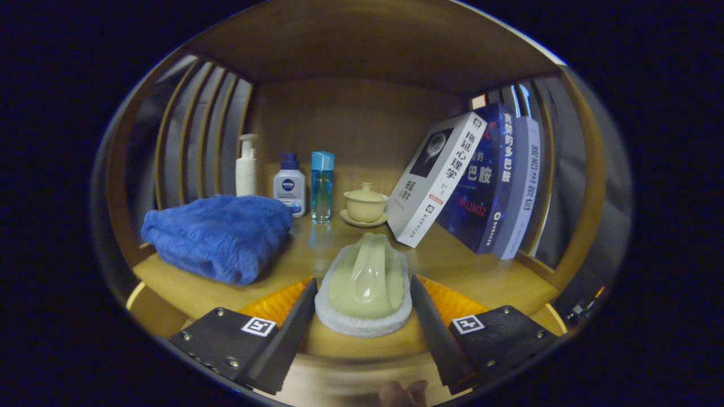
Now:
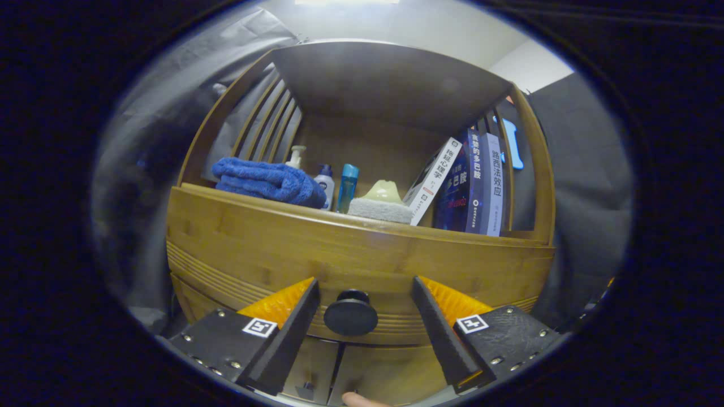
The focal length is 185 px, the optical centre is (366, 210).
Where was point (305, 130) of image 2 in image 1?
[260, 102]
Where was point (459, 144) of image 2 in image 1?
[483, 124]
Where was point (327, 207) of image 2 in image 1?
[300, 213]
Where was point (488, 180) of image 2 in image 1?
[520, 187]
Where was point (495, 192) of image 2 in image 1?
[526, 206]
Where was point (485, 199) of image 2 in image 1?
[509, 211]
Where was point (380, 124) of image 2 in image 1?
[363, 81]
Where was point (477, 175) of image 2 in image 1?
[506, 177]
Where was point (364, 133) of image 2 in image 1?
[340, 95]
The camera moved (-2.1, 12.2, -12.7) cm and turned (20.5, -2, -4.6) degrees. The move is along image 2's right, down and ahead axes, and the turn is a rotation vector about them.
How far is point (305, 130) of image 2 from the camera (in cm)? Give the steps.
In image 1: (260, 102)
Lens distortion: too large to triangulate
Depth by eye ≈ 54.6 cm
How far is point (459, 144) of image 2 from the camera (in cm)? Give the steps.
In image 1: (483, 124)
Lens distortion: too large to triangulate
Depth by eye ≈ 37.2 cm
